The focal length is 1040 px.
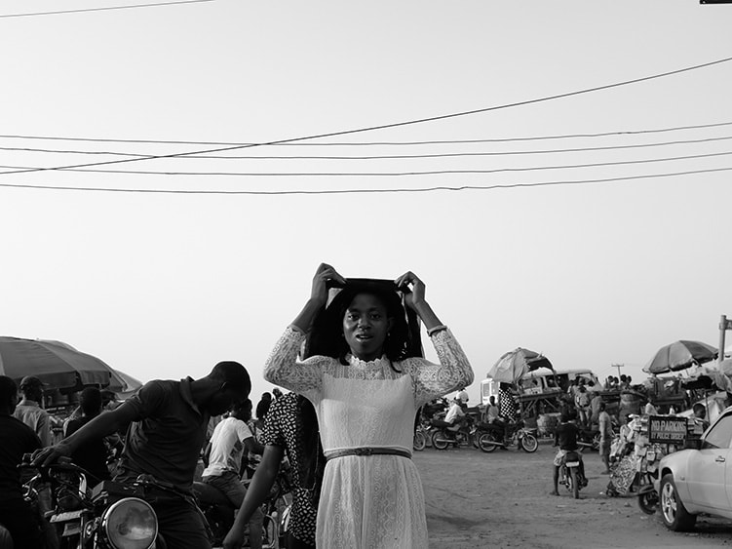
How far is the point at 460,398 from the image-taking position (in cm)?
3362

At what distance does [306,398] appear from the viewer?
394 centimetres

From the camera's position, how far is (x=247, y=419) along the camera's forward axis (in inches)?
439

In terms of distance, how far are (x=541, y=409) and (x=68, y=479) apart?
29.0 meters

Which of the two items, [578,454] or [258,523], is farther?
[578,454]

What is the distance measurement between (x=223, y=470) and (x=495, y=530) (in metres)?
4.68

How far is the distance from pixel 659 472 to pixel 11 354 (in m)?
8.49

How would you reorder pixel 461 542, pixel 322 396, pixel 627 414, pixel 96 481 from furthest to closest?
pixel 627 414, pixel 461 542, pixel 96 481, pixel 322 396

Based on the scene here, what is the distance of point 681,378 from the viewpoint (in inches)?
1200

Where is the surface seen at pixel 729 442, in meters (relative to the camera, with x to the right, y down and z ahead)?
(3.81, 1.76, 10.97)

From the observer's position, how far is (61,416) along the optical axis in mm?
15116

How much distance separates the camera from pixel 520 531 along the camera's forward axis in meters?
11.9

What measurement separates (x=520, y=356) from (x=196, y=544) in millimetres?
29192

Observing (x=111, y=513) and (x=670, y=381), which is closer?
(x=111, y=513)

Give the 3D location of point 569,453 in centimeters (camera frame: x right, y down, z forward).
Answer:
(319, 281, 1634)

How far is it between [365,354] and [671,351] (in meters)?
31.1

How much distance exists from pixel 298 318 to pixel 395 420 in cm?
55

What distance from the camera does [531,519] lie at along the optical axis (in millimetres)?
13291

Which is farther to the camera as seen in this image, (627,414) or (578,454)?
(627,414)

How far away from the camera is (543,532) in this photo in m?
11.8

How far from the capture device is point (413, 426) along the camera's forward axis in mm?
3803

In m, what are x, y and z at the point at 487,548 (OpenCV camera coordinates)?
(1.24, 2.79, 10.60)

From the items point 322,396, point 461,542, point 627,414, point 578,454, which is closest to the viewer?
point 322,396
